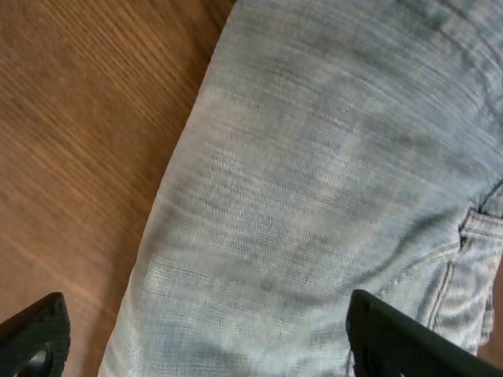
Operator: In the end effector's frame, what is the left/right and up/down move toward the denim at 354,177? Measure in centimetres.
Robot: 5 to the right, 2 up
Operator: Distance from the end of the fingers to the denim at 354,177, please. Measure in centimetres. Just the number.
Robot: 7
